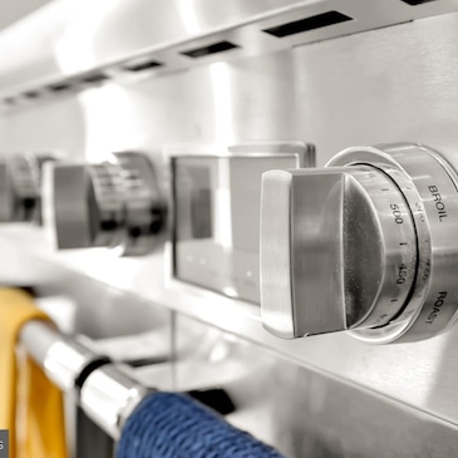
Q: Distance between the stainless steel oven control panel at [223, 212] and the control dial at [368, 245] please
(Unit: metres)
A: roughly 0.170 metres
